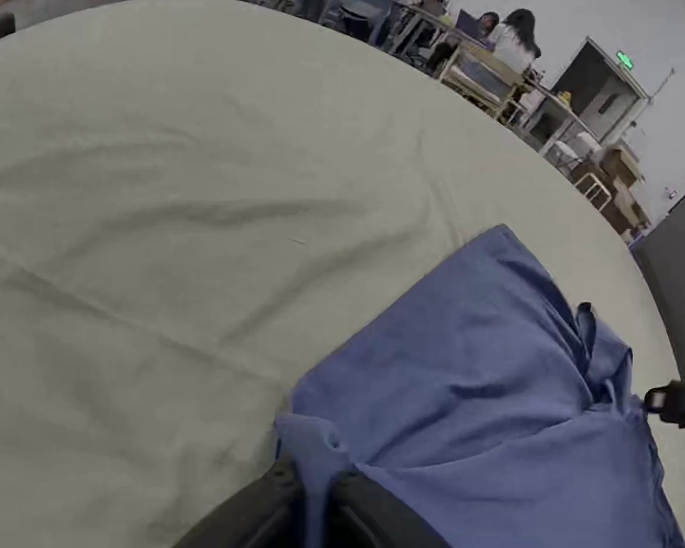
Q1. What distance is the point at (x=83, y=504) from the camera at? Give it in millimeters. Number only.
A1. 91

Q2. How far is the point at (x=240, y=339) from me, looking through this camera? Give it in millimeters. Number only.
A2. 180

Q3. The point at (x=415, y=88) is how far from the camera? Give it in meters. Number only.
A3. 0.757

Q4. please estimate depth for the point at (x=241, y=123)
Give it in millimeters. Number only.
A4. 324

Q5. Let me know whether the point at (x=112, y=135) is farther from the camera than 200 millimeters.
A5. Yes.

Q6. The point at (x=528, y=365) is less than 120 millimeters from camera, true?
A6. No.

